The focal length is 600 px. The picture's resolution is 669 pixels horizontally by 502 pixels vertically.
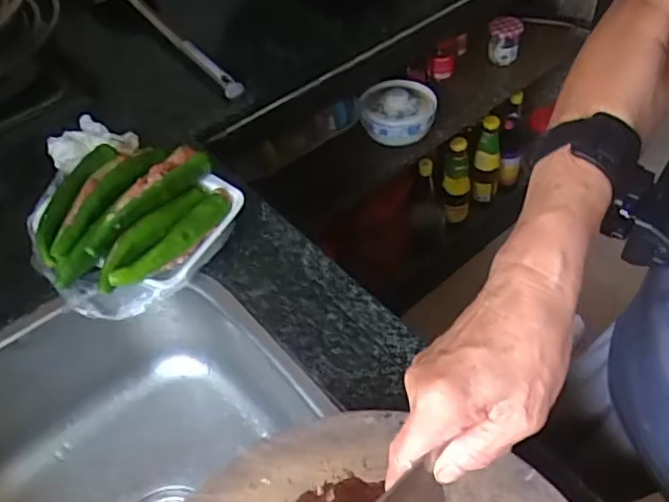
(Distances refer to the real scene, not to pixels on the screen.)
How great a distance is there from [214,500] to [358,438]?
10.3cm

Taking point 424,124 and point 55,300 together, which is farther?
point 424,124

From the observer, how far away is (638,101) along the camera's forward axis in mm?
335

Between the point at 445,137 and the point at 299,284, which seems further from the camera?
the point at 445,137

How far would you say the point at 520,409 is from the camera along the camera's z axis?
0.283 m

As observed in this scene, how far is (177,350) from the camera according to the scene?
2.202 ft

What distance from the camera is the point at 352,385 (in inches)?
19.14

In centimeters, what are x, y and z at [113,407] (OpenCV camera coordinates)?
(-23.7, 16.8, 66.0)

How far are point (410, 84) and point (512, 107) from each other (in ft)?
1.103

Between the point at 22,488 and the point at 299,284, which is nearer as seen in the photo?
the point at 299,284

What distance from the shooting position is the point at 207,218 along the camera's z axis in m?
0.575

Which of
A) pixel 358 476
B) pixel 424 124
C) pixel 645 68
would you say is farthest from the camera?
pixel 424 124

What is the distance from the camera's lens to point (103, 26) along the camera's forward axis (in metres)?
0.908

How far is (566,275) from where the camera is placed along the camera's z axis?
29.5cm

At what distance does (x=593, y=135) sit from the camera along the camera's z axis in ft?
1.072

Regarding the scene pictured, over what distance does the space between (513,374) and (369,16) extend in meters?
0.745

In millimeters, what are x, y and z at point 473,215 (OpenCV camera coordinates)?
(348, -89, 1468)

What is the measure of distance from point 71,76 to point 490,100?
822 mm

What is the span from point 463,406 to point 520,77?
116.8 cm

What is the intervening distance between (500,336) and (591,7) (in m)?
1.218

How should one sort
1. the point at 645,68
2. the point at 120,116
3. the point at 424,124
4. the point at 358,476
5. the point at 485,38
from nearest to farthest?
the point at 645,68 → the point at 358,476 → the point at 120,116 → the point at 424,124 → the point at 485,38

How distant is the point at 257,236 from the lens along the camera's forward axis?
0.602 m

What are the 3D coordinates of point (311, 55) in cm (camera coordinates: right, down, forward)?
(-3.1, -26.7, 81.8)
